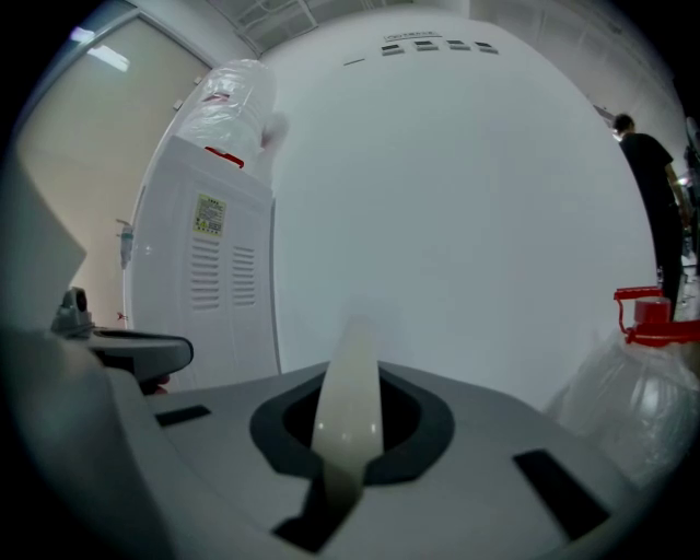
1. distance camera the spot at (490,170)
Its depth is about 23.1 centimetres.
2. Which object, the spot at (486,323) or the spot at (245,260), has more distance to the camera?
The spot at (245,260) lies farther out.
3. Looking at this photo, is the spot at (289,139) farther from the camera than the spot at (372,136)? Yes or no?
yes
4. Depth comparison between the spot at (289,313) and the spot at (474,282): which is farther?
The spot at (289,313).
